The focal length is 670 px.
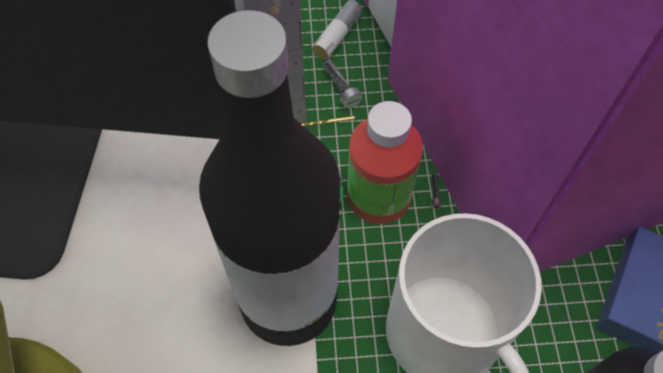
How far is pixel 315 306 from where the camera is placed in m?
0.45

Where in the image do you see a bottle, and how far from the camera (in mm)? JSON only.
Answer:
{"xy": [270, 189], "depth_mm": 319}

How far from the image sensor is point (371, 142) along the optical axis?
477 millimetres

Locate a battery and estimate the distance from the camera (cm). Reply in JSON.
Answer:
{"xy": [337, 29], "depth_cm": 63.1}

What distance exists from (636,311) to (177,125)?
356mm

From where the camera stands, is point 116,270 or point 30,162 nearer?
point 116,270

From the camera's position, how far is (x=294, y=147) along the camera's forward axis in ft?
1.03

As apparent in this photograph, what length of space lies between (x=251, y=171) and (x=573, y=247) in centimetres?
30.0

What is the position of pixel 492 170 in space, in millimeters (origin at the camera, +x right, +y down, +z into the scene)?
(113, -11, 471)

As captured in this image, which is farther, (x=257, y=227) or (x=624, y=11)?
(x=257, y=227)

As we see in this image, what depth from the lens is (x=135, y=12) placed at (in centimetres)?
36.3

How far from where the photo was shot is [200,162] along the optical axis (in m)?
0.58

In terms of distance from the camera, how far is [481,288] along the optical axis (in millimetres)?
512

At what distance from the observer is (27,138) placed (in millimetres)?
582

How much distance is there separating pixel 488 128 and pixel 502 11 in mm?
93

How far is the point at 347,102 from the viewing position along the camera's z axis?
59.7cm

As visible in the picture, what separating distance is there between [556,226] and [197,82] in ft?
0.82

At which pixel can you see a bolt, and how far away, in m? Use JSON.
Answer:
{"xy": [435, 192], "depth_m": 0.560}

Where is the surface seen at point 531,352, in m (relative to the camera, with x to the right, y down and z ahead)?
(0.150, 0.125, 0.504)

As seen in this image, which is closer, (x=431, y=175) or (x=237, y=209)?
(x=237, y=209)
